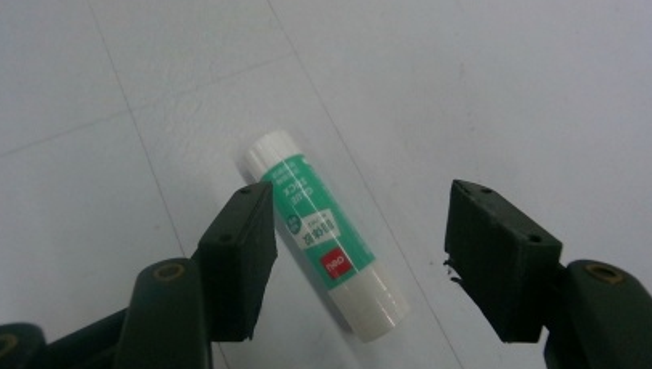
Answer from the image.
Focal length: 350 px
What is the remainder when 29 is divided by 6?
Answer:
The remainder is 5.
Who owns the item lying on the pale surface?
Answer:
Can't tell from the photo
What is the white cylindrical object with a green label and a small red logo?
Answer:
It is a glue stick.
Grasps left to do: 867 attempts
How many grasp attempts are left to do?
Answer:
There are 867 attempts left to do.
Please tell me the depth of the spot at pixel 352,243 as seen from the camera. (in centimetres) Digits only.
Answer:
14.9
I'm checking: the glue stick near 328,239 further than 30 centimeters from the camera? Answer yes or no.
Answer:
No
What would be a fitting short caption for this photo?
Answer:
Glue stick between gripper jaws
